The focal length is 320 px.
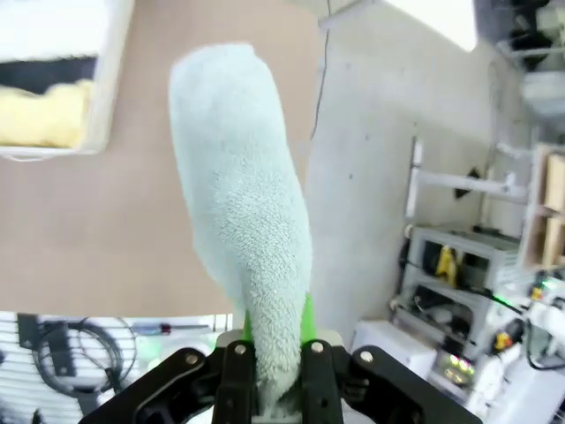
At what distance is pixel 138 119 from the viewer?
45.6cm

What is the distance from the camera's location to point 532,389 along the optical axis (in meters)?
1.203

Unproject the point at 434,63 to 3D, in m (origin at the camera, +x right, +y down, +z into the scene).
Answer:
(1.075, -1.111, 1.915)

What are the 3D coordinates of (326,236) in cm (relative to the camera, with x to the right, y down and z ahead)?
(23.7, 9.3, 176.9)

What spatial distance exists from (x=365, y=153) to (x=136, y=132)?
1513mm

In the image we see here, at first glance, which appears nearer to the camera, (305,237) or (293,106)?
(305,237)

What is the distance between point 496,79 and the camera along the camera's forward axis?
7.549ft

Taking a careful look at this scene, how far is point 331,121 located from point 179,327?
1.334 m

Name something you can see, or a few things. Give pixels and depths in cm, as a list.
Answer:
- pale teal cone towel (247, 221): 13.4 cm

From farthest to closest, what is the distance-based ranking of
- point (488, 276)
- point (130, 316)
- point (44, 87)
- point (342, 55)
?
point (342, 55), point (488, 276), point (130, 316), point (44, 87)

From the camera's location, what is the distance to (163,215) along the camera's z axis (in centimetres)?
50.7

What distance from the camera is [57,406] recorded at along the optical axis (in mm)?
588

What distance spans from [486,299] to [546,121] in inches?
111.05

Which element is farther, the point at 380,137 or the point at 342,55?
the point at 380,137

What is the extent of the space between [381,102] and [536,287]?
5.398 ft

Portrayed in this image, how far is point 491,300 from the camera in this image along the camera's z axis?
134.5cm

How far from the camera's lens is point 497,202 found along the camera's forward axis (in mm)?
2543

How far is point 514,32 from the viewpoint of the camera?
7.201 feet
